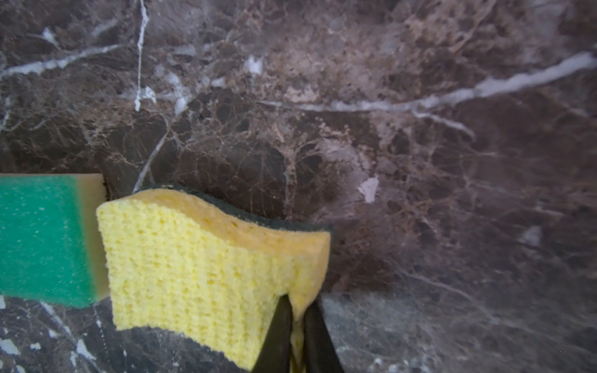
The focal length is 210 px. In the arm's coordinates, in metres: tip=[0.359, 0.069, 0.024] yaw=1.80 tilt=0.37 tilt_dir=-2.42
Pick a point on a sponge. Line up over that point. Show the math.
Sponge: pixel (53, 258)
Where the gripper would land: (302, 285)
Gap right in the image: about -0.136 m
Gap up in the image: about 0.010 m
Image right, in the arm's axes = (cos(yaw), sin(yaw)) = (cos(1.80), sin(1.80)) = (-0.227, 0.974)
Image up, in the arm's axes = (-sin(yaw), cos(yaw)) = (-0.974, -0.227)
Move = gap right * image right + gap up * image up = -0.136 * (-0.227, 0.974) + 0.010 * (-0.974, -0.227) = (0.021, -0.135) m
New position = tip + move = (0.359, 0.069) + (0.021, -0.135) = (0.380, -0.066) m
Length of the move = sqrt(0.021^2 + (-0.135)^2) = 0.137 m
Lined up before moving (within 0.02 m)? 0.137 >= 0.02, so no
